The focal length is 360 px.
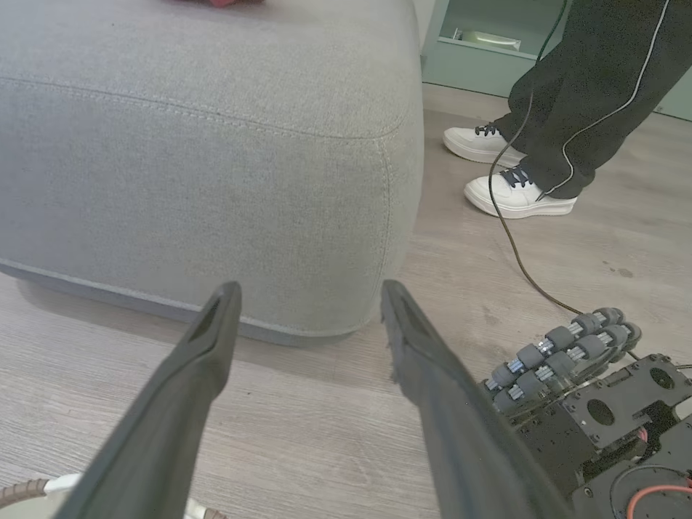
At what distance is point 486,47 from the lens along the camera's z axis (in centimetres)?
135.0

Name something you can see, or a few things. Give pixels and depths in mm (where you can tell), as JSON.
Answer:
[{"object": "cable", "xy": [511, 238]}, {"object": "person", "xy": [585, 85], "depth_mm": 671}]

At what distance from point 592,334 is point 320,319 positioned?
26.8 centimetres

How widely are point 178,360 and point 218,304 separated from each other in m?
0.02

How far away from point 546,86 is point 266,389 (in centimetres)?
84.0

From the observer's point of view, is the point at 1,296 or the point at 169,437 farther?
the point at 1,296

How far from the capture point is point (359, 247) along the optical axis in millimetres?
313

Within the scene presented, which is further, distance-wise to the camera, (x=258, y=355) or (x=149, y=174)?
(x=258, y=355)

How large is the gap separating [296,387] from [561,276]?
570 mm

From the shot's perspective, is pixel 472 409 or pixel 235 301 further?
pixel 235 301

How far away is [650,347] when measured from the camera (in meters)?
0.64

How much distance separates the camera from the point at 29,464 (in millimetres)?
349

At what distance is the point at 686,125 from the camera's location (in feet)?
5.34

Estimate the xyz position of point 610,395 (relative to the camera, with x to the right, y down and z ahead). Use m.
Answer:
(0.247, 0.127, 0.347)

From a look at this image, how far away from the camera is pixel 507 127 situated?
93.9cm

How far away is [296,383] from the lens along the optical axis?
469mm

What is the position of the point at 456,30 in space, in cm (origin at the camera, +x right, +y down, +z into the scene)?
(43.1, -90.4, 138.9)

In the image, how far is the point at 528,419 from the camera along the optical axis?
0.37 metres
